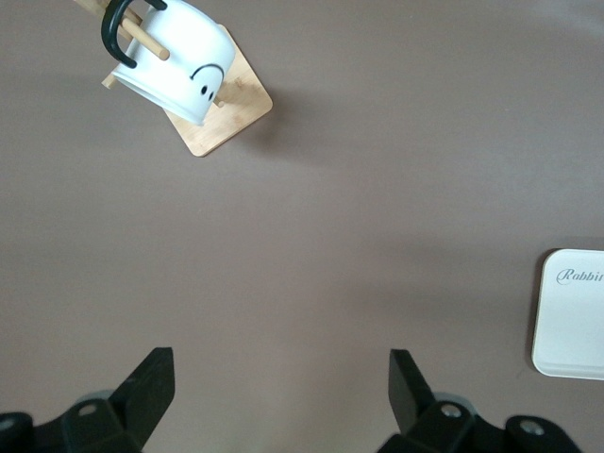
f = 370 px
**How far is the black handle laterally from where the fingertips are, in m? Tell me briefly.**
Probably 0.149 m to the left.

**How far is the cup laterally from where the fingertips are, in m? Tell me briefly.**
Probably 0.103 m to the left.

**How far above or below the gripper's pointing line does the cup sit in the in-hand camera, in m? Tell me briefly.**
Just 0.180 m up.

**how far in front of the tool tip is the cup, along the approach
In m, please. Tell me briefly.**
0.184 m in the pointing direction.

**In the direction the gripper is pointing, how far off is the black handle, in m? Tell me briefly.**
Roughly 0.151 m ahead of the tips.

